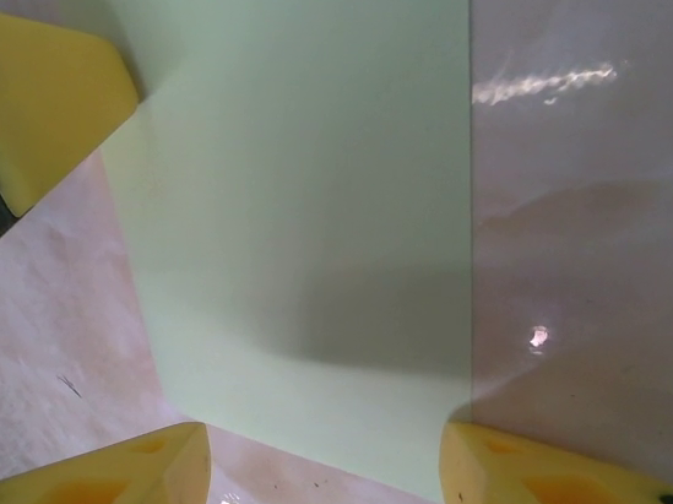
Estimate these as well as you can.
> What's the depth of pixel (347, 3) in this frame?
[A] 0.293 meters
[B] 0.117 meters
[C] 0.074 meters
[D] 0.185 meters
[C] 0.074 meters
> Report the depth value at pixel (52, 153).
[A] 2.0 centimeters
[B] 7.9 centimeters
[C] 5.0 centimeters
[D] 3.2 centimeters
[B] 7.9 centimeters
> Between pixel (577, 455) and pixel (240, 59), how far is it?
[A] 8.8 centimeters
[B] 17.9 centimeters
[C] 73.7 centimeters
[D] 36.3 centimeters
[A] 8.8 centimeters
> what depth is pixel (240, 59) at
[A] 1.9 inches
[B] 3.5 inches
[B] 3.5 inches
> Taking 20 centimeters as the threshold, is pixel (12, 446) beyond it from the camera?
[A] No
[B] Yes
[B] Yes
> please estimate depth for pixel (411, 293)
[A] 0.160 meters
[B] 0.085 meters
[B] 0.085 meters
